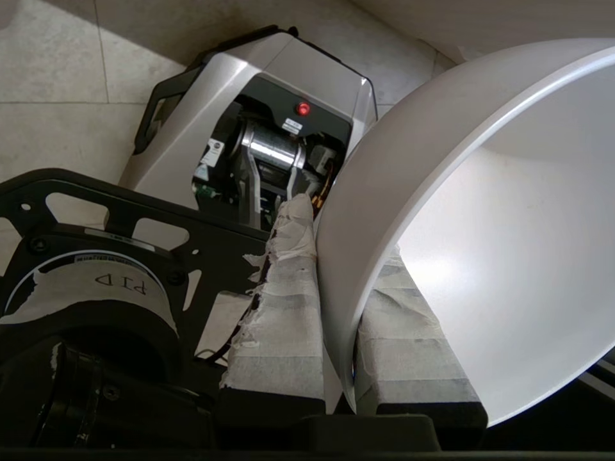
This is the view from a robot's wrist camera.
point (40, 18) depth estimate (centimetres):
88.5
point (412, 36) depth (centimetres):
107.4
camera range to point (393, 73) (centimetres):
120.8
point (245, 260) depth (centimetres):
30.2
